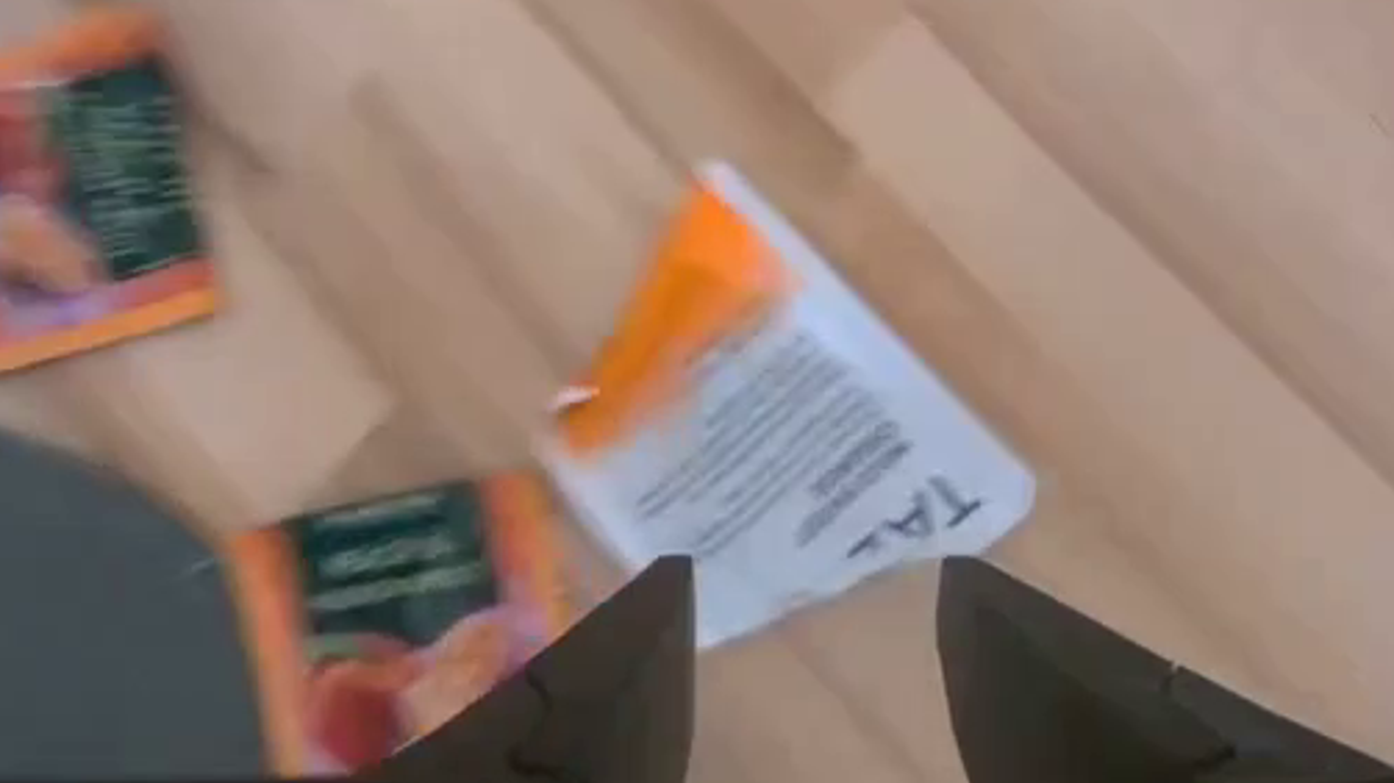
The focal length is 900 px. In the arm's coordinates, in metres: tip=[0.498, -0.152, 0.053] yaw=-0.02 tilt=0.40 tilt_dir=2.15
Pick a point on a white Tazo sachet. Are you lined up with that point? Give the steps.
White Tazo sachet: at (762, 448)
Going straight down, the gripper lands at: (865, 537)
Offset right in the image ≈ -0.018 m
Offset up in the image ≈ 0.016 m
Image right, in the arm's axes = (cos(yaw), sin(yaw)) = (cos(-0.02), sin(-0.02)) = (1.000, -0.020)
Image up, in the arm's axes = (-sin(yaw), cos(yaw)) = (0.020, 1.000)
Move = offset right × image right + offset up × image up = -0.018 × (1.000, -0.020) + 0.016 × (0.020, 1.000) = (-0.018, 0.016) m
Goal = tip + move = (0.498, -0.152) + (-0.018, 0.016) = (0.480, -0.136) m
Distance to move = √((-0.018)² + 0.016²) = 0.024 m
Lined up (within 0.02 m)? 0.024 ≥ 0.02, so no
